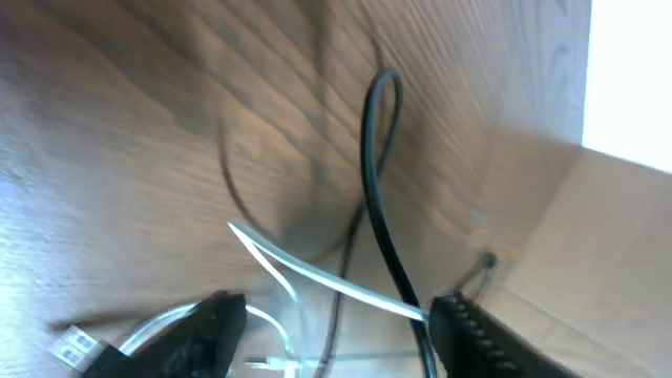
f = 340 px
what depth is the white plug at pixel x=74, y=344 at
about 14.0 centimetres
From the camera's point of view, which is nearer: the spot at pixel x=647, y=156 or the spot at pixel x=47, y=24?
the spot at pixel x=47, y=24
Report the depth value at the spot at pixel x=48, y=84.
about 10.1 centimetres
